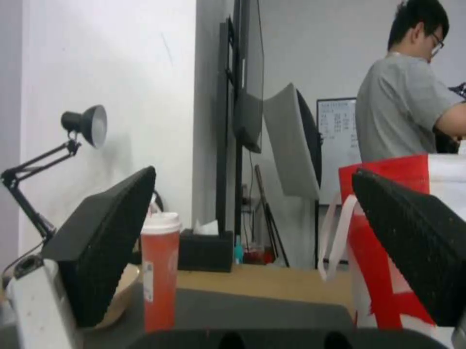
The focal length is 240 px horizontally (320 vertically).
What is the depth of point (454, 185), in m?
0.287
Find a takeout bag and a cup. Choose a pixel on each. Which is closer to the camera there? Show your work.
Takeout bag: at (387, 304), depth ≈ 34.2 cm
Cup: at (160, 229), depth ≈ 45.3 cm
Depths: 34.2 < 45.3
Closer to the camera: takeout bag
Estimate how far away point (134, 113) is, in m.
1.013
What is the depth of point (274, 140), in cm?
203.3
